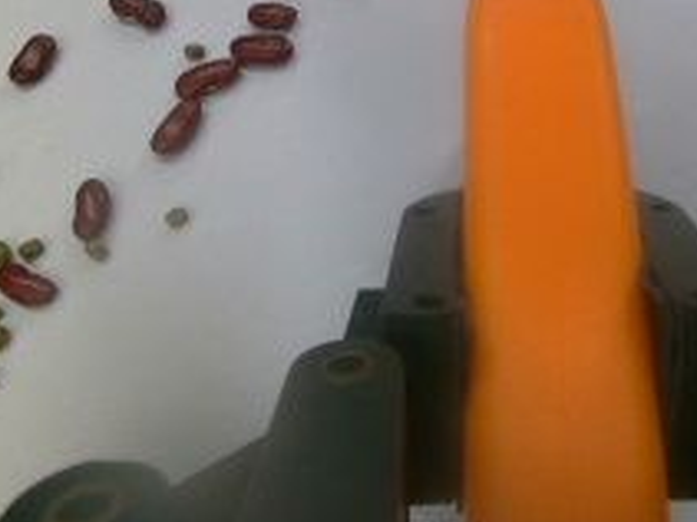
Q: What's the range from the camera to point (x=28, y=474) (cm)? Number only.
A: 15.7
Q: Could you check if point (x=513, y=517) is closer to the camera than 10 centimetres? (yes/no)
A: yes
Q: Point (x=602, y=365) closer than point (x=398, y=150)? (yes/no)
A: yes
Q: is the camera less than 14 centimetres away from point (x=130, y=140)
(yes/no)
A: no
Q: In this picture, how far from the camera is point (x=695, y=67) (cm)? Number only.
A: 16.8
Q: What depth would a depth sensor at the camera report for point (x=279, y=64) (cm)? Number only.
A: 18.6
